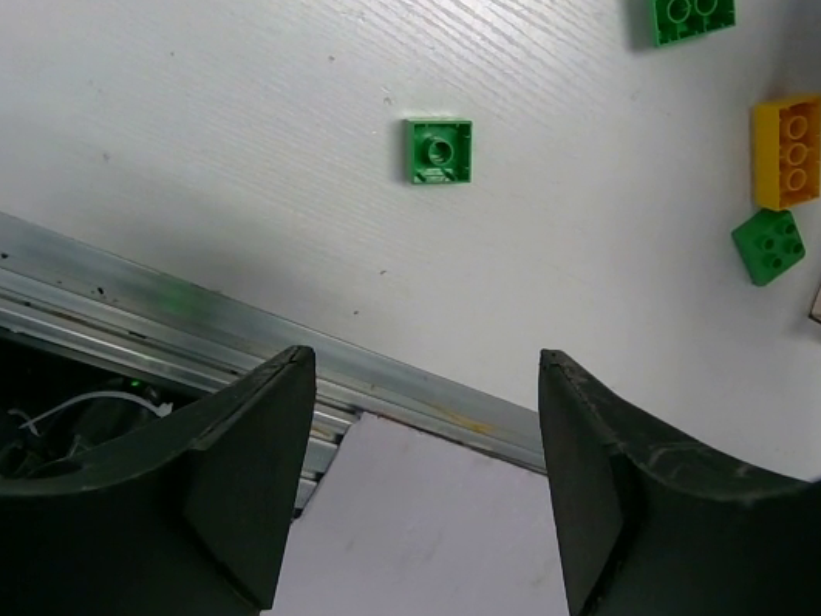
(1) Which gripper side, right or left, should face away from the orange-yellow brick at pixel (786, 124) for a sideways push, as the camera sees it? Format: JSON
Solution: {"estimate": "left"}
(2) In a right-to-left scan of the image, is the green brick at pixel (693, 5) met after or before the midpoint? Format: JSON
Solution: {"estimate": "before"}
(3) To blur out the orange-yellow brick at pixel (786, 124) for privacy, which half of the image should I blur, left or right? Format: JSON
Solution: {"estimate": "right"}
